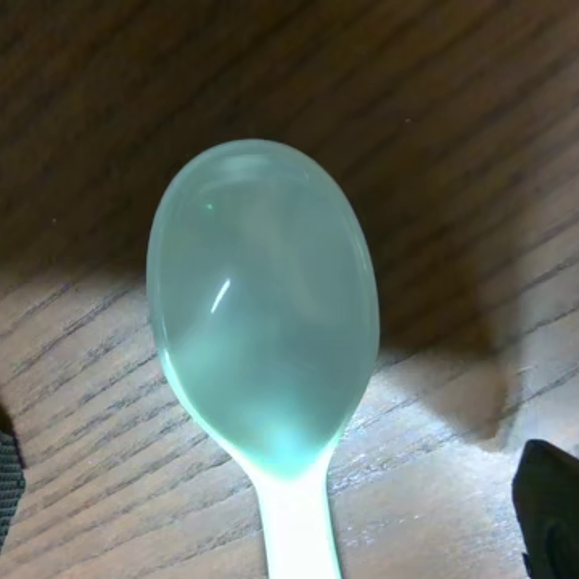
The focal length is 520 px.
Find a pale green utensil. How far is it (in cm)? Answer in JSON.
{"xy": [261, 274], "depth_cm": 7.1}
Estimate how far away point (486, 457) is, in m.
0.10
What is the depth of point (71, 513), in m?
0.10
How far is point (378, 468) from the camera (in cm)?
10.2
